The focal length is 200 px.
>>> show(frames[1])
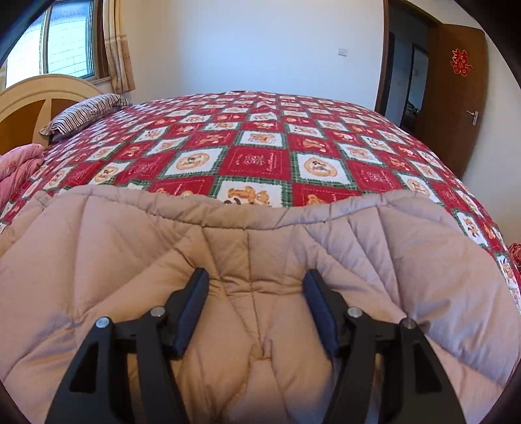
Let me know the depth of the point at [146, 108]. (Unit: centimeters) ~78.9 cm
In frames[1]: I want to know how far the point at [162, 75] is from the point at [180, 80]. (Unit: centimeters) ~21.9 cm
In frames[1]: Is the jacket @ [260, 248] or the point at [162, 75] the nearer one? the jacket @ [260, 248]
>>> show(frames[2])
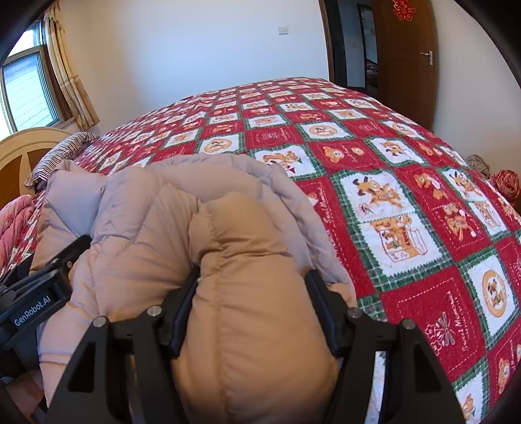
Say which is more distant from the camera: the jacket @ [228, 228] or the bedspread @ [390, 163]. the bedspread
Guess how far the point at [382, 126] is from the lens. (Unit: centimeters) ~31.1 cm
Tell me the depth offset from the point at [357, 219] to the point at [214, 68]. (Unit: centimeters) ~126.2 cm
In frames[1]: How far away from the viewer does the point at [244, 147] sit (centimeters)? ~32.5 cm
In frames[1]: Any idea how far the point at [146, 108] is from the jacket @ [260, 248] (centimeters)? ~104.6 cm
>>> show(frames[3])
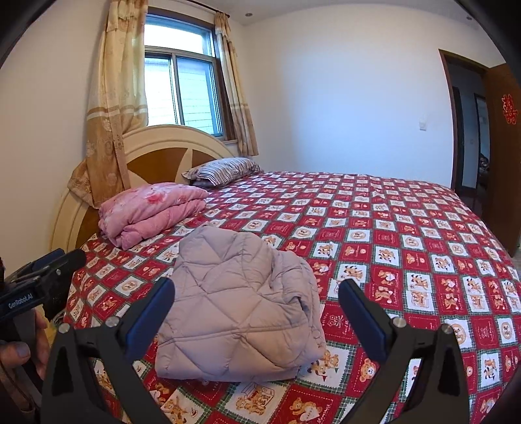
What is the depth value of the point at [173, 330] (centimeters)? ~26.1 cm
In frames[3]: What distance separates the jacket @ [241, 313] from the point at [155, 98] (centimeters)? ~175.5 cm
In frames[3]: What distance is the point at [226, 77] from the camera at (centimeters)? ~169.0 cm
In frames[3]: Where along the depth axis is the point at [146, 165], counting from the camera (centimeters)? ~119.2 cm
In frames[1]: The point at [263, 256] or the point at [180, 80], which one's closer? the point at [263, 256]
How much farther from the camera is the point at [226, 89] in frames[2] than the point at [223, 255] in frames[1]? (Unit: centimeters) 76.2 cm
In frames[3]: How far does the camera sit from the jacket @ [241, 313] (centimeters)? ~26.2 cm
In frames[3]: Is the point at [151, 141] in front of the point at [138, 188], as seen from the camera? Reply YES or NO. NO
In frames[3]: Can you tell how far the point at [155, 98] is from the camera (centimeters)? ~128.8 cm
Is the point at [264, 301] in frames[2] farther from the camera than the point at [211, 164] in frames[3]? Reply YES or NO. NO
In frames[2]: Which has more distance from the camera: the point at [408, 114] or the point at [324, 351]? the point at [408, 114]
